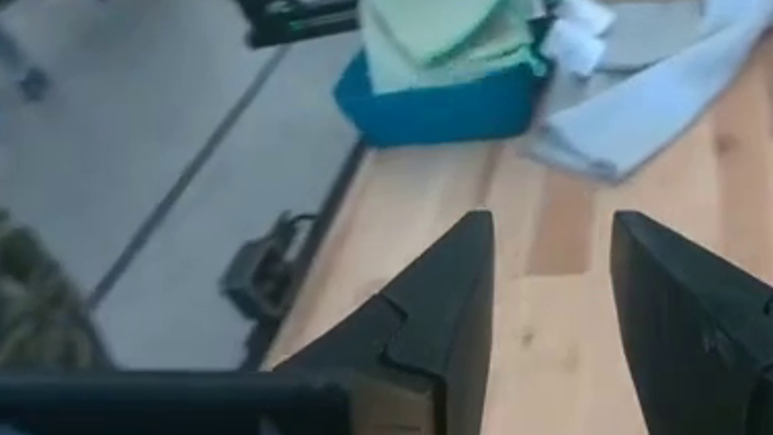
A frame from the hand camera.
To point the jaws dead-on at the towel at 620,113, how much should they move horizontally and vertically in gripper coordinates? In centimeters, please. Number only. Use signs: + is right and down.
9.6, 12.8
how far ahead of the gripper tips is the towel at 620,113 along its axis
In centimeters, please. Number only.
41.1
